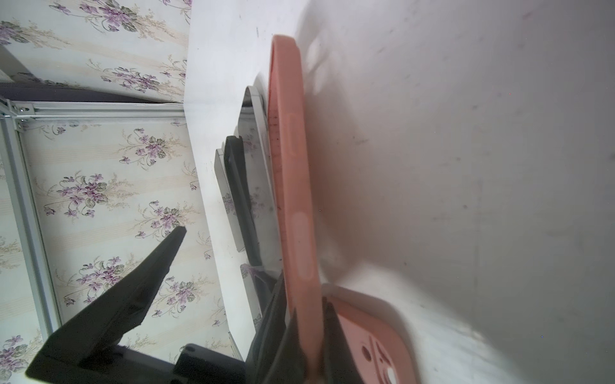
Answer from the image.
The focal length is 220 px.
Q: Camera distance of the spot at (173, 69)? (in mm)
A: 551mm.
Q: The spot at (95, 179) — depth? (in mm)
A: 620mm.
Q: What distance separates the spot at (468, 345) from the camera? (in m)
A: 0.080m.
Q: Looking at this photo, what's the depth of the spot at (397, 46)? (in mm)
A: 82mm.
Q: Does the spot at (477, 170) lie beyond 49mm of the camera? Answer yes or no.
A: Yes.
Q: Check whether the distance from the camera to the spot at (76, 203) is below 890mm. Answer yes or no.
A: Yes.
